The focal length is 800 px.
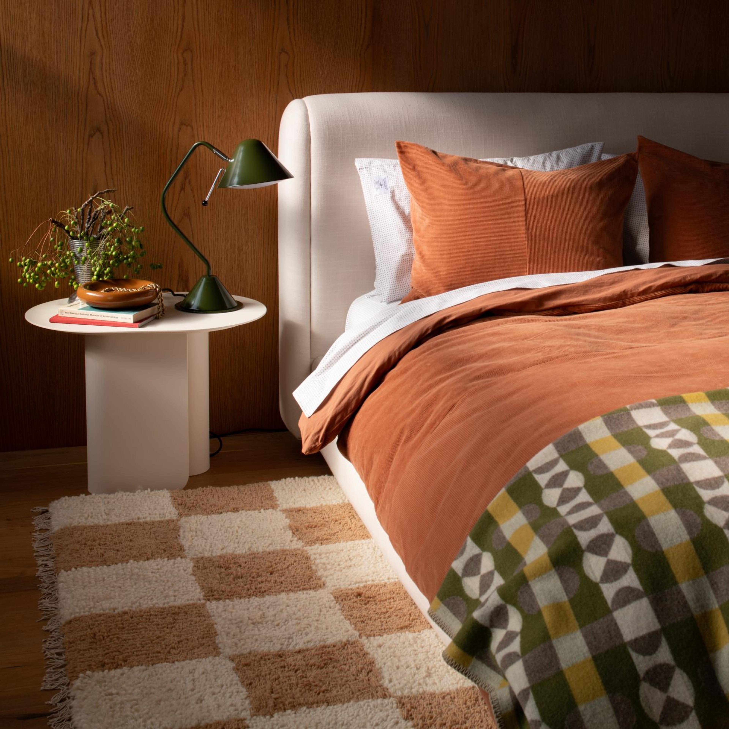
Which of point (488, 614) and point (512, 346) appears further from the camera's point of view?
point (512, 346)

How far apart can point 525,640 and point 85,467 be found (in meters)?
1.86

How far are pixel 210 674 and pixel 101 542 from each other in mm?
622

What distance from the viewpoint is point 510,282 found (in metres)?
2.07

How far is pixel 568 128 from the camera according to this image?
2719 mm

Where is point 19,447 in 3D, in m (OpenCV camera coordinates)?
(-1.14, 0.27, 2.66)

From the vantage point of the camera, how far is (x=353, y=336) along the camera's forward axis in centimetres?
208

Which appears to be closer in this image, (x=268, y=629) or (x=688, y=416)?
(x=688, y=416)

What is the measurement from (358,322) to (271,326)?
1.70 ft

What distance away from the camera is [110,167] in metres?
2.55

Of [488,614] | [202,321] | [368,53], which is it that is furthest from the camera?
[368,53]

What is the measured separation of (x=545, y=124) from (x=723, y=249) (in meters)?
0.71

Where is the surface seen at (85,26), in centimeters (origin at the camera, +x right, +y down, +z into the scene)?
(-85, -103, 244)

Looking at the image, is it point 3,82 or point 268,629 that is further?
point 3,82

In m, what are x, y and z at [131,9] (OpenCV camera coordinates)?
(-0.72, -1.09, 2.47)

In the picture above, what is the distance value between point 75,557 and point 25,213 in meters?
1.14

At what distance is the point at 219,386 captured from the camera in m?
2.82

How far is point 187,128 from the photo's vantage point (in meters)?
2.59

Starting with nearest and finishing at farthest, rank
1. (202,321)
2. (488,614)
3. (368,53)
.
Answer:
(488,614) → (202,321) → (368,53)

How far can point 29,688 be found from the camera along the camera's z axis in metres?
1.54

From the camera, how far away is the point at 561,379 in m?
1.46

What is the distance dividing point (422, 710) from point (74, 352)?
1.71 metres

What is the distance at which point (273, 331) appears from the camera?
2.85m
